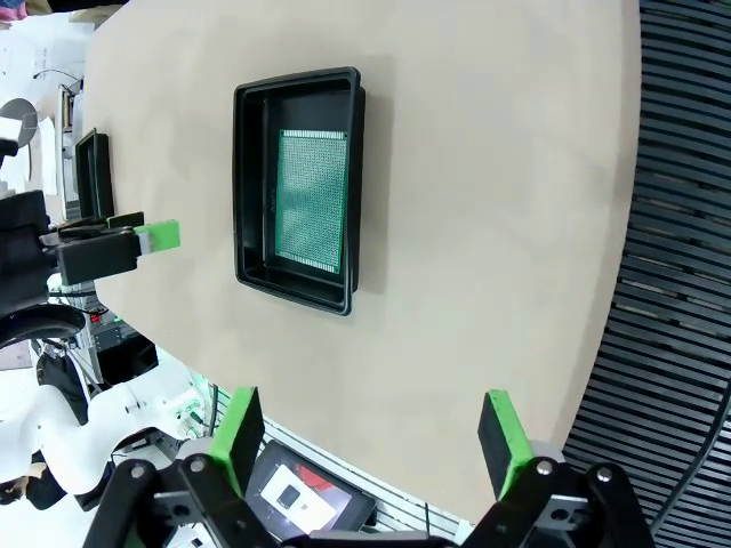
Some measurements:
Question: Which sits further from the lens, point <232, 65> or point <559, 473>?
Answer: point <232, 65>

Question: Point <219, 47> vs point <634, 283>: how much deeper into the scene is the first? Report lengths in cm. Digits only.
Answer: 17.3

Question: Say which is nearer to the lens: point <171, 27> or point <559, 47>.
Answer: point <559, 47>

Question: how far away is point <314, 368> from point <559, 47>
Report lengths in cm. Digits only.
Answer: 34.8

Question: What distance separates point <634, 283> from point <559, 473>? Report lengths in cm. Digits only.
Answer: 16.0

